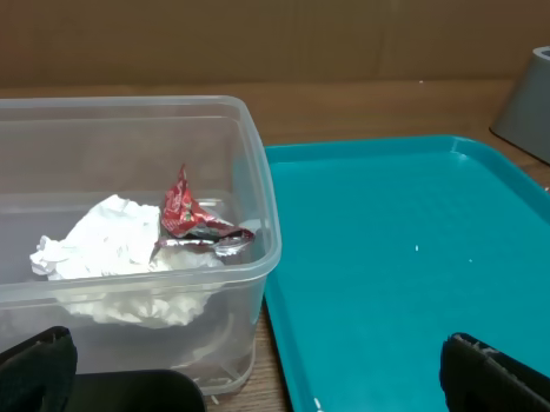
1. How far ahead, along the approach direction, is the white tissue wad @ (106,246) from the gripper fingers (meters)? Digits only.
0.155
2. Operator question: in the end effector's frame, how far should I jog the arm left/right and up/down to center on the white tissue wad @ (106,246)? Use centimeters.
left by 10.5, down by 6.4
